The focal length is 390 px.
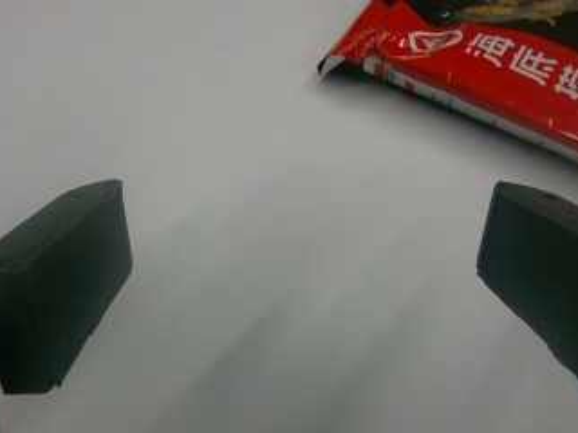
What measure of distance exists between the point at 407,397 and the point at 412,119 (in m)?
0.132

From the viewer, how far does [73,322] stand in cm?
7.0

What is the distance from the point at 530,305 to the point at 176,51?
0.222 metres

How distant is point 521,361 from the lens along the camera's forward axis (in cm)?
13.1

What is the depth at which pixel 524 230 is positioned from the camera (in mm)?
81

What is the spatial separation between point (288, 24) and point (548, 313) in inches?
9.05

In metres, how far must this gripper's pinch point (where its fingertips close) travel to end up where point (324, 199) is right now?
0.062

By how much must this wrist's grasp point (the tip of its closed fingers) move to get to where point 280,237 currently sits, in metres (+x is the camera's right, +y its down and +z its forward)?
(-0.006, 0.013, 0.049)

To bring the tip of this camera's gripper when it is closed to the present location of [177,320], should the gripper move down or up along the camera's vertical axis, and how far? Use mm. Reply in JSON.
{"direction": "down", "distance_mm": 41}

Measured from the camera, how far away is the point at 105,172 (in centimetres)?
17.3

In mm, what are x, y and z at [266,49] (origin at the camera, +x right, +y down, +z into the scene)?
(-14, -100, 234)

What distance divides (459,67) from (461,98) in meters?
0.014

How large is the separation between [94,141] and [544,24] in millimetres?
223

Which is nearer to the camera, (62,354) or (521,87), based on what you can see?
(62,354)

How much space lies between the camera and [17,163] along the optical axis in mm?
174

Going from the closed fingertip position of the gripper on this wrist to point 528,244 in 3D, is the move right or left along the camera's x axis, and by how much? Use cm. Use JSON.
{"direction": "right", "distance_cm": 4.7}

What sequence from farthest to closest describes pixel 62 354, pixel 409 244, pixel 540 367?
pixel 409 244, pixel 540 367, pixel 62 354

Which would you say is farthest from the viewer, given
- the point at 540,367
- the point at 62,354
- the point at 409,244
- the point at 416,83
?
the point at 416,83

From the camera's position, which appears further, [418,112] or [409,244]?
[418,112]

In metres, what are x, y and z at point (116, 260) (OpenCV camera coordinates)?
(-0.038, 0.010, 0.085)

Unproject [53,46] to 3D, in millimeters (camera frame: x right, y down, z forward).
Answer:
(-141, -102, 229)

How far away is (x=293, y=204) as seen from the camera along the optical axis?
166 millimetres

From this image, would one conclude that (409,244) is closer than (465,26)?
Yes

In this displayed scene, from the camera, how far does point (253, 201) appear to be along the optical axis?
16.7 centimetres

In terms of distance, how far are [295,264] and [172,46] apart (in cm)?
16.3

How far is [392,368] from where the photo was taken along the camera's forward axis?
13.0 cm

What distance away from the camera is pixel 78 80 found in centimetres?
21.1
